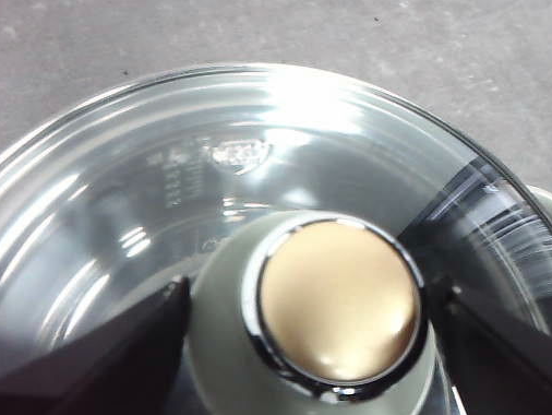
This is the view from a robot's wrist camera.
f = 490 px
Input: How far do you reckon point (266,114) is from point (134,366)?
1: 0.066m
2: 0.261m
3: 0.131m
Output: 3
Input: Is point (266,114) more in the foreground than point (27,403)?
1: Yes
2: No
Output: 2
Input: Would you say point (255,399) or point (319,81) is farther from the camera?
1: point (319,81)
2: point (255,399)
Output: 1
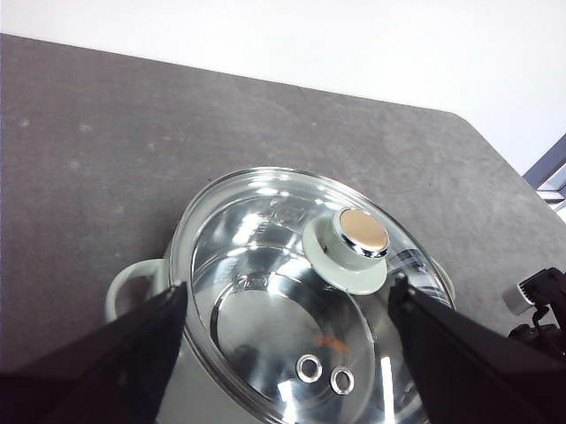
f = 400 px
Input: How far do you reckon point (500,64) is from point (347,140)?
1: 0.549m
2: 0.998m
Output: 1
Input: Is point (223,126) more in the foreground than point (104,123)?
1: No
2: Yes
Output: 1
Input: Would you say point (164,229) or point (347,140) is farther from the camera?
1: point (347,140)
2: point (164,229)
Output: 1
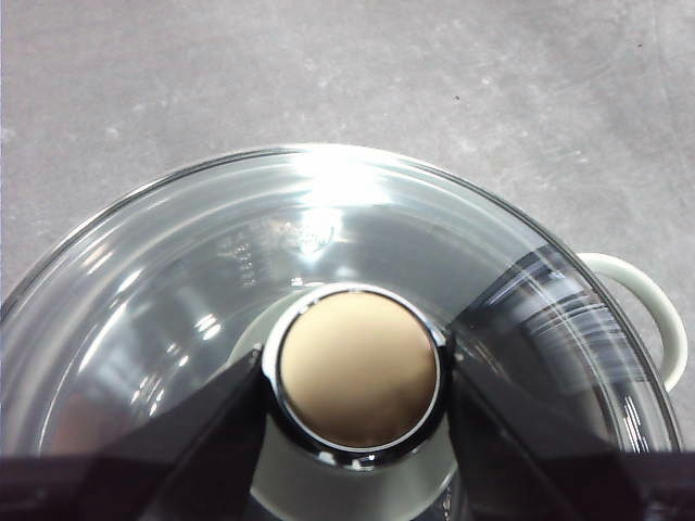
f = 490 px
Input: How far do you reckon point (35,36) is from point (494,338)?
1: 1.057m
2: 0.499m
3: 2.239m
Output: 2
Input: Is point (477,348) more in the foreground than point (325,81)?
1: No
2: Yes
Output: 2
Input: Would you say point (375,243) or point (369,313) is farther from the camera?
1: point (369,313)
2: point (375,243)
Output: 2
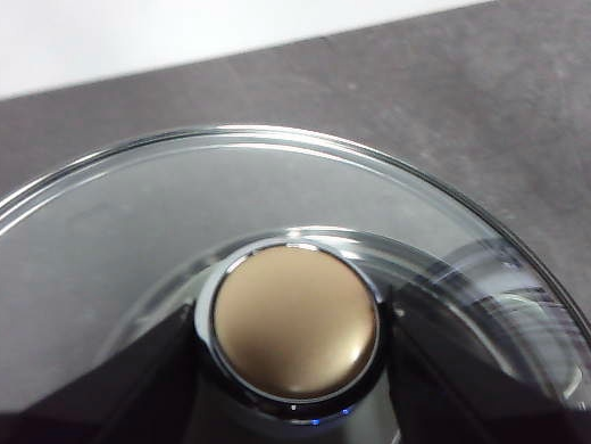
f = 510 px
Input: How far do you reckon point (276,220) is from point (108,154)?
1: 0.109m
2: 0.067m
Output: 2
Input: Is point (230,65) more in the foreground than point (584,280)?
1: Yes
2: No
Output: 2
Input: Would you say point (276,220) or point (316,437) is farther from the camera?
1: point (316,437)
2: point (276,220)
Output: 2
